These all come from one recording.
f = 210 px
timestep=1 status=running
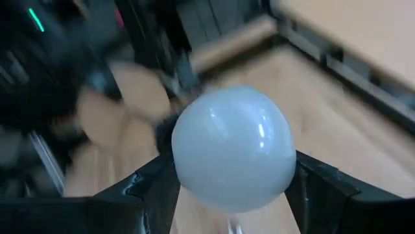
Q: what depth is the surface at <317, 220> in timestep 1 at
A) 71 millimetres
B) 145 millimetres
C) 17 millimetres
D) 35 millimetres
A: A)
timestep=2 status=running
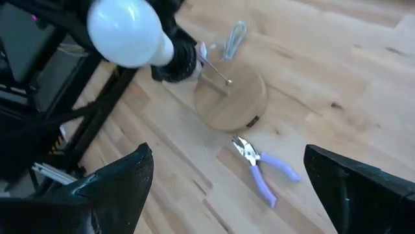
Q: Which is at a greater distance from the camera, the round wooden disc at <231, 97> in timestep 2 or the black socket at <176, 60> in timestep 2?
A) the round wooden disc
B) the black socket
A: A)
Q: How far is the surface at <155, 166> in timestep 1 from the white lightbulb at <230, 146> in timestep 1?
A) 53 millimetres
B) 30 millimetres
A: B)
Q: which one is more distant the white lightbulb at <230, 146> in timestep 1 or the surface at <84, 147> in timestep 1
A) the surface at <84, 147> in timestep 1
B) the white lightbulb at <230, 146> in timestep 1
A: A)
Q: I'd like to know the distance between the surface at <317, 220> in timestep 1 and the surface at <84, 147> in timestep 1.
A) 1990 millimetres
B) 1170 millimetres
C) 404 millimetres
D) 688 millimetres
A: D)
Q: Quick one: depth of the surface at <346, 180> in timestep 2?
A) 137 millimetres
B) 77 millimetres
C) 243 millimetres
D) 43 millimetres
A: B)
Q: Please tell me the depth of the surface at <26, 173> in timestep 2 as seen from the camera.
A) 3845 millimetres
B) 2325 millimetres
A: B)
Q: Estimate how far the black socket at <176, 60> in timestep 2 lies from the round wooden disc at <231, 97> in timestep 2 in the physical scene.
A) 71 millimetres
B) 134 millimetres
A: B)
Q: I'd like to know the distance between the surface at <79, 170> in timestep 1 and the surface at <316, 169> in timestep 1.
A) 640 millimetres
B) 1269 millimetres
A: A)
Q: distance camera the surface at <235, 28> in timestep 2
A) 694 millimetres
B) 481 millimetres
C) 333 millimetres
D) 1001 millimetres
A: B)
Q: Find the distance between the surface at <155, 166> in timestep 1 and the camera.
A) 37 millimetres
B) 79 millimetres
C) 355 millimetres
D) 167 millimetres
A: B)
